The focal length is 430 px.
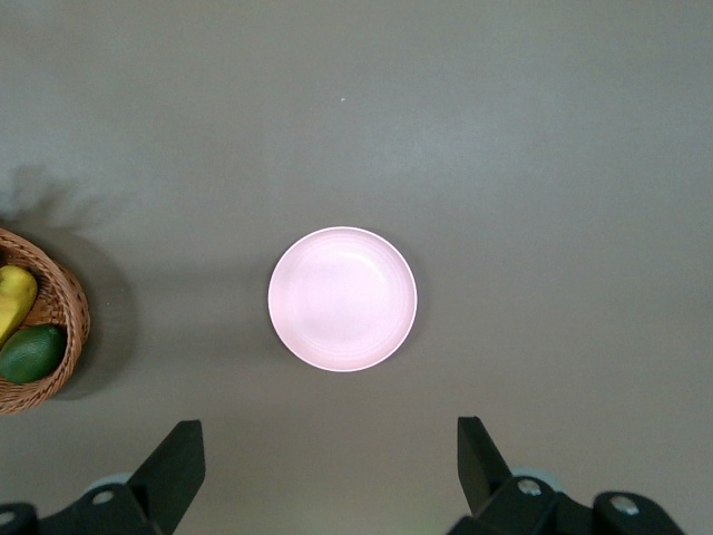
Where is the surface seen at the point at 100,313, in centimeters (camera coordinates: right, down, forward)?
(-35.9, 6.2, 59.5)

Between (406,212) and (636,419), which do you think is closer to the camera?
(406,212)

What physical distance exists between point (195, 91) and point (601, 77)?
1.714 feet

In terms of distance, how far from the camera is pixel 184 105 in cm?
55.5

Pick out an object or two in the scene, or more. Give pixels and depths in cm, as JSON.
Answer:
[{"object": "pink plate", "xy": [342, 299], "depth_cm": 58.4}]

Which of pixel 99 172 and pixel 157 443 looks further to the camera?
pixel 157 443

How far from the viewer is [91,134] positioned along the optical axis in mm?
560

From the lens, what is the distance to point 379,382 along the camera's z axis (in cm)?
61.1

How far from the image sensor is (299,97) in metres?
0.553

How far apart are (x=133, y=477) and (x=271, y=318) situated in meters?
0.461

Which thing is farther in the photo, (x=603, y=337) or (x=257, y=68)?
(x=603, y=337)

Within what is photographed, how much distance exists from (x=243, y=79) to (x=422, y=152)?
0.249m

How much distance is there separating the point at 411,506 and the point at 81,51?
2.534 feet

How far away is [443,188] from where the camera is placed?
0.570 metres

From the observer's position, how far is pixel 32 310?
0.575 m

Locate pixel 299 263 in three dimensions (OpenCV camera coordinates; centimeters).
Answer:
(-7.9, -0.8, 57.2)

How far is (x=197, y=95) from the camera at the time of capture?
553 mm

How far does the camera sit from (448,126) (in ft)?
1.833
